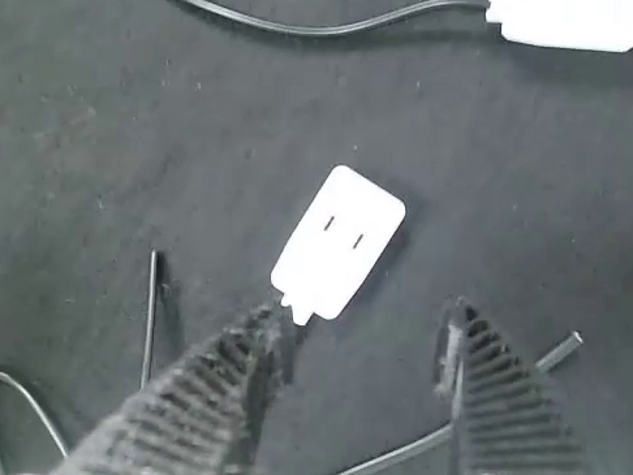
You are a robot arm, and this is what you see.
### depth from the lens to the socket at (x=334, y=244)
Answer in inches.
Depth: 8.2 in.

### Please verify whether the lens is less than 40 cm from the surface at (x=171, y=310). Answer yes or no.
yes

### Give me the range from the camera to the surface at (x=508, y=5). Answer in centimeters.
Roughly 20.6 cm.

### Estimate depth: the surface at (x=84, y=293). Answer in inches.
Its depth is about 9.3 in.

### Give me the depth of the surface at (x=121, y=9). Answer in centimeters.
It's 22.7 cm away.

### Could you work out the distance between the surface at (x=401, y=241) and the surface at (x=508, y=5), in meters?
I get 0.093 m.

